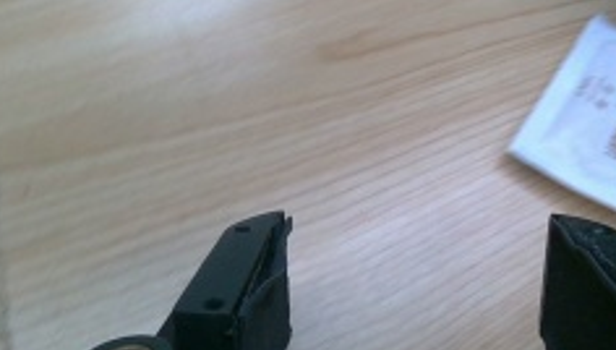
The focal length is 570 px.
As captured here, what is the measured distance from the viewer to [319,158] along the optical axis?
0.143 meters

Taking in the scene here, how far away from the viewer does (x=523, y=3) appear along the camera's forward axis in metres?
0.179

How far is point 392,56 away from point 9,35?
0.326ft

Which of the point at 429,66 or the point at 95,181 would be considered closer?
the point at 95,181

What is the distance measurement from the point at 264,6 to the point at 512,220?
0.091 meters

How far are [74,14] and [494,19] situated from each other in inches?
4.69

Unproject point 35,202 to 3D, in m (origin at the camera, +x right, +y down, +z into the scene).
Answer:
(-0.059, 0.006, 0.131)

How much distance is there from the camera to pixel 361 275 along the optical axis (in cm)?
12.8

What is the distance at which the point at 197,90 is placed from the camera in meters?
0.151

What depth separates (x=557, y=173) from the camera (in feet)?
0.462

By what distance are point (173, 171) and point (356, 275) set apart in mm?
50

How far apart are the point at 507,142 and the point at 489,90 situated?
0.70 inches

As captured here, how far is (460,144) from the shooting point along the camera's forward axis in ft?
0.487

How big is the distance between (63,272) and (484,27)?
0.132 metres

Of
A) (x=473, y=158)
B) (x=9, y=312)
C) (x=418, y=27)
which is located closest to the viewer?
(x=9, y=312)

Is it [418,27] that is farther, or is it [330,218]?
[418,27]

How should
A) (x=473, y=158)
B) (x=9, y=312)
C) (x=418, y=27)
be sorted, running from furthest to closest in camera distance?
(x=418, y=27)
(x=473, y=158)
(x=9, y=312)

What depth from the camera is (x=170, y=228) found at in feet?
0.428

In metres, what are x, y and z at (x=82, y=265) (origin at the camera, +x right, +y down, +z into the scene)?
(-0.048, 0.019, 0.125)

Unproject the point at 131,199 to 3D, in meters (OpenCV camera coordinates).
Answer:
(-0.039, 0.006, 0.133)

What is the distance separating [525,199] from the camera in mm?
142

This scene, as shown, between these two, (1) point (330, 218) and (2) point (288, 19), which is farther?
(2) point (288, 19)

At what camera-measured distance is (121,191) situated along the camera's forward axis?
0.134 meters
